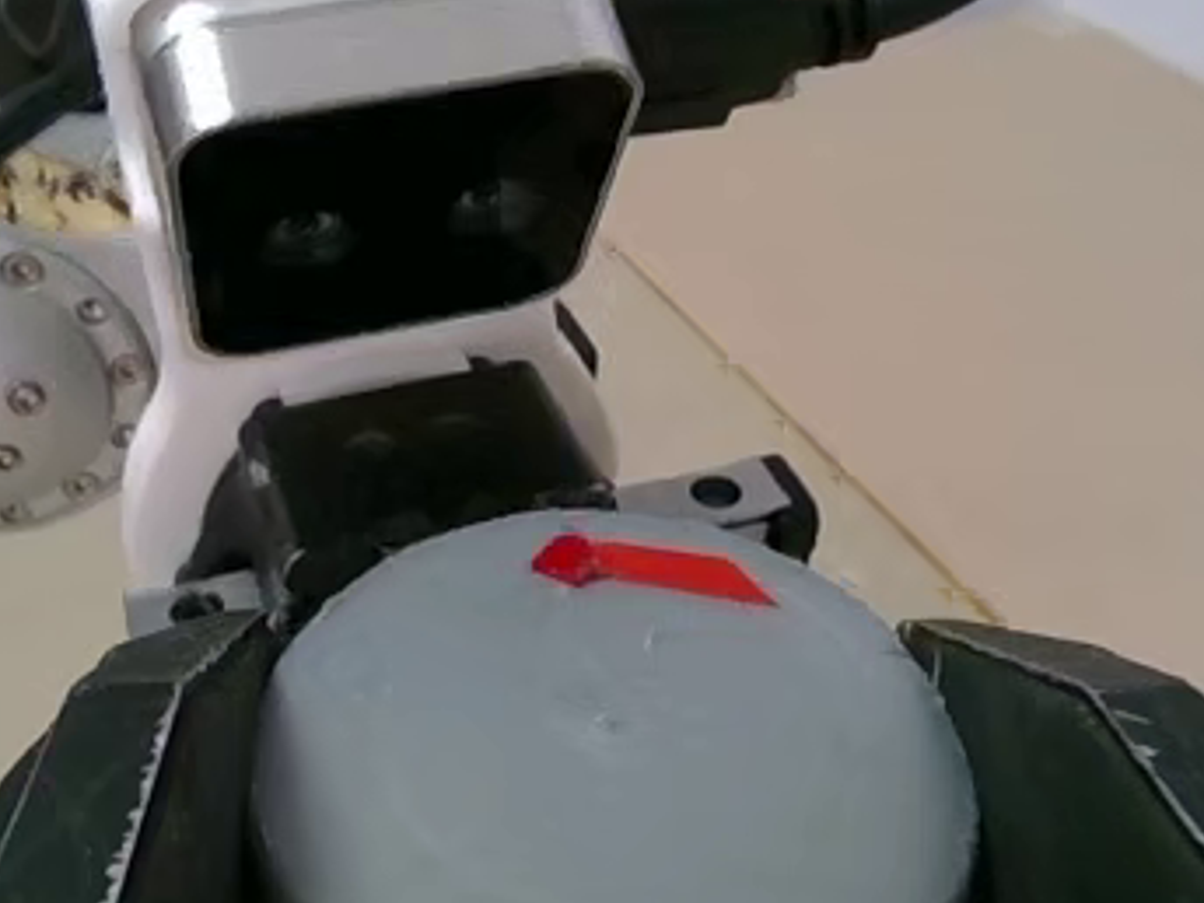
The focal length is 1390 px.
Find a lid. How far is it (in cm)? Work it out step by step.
Position in the image: (617, 845)
Edges: (260, 833), (974, 833)
Span in the image = 974 - 260 = 714 px
Real span ≈ 4.4 cm
Distance from the camera = focal length * real span / span in the image = 1390 * 4.4 / 714 = 8.6 cm
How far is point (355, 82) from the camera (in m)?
0.113
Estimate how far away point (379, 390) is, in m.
0.156
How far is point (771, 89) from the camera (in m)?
0.143
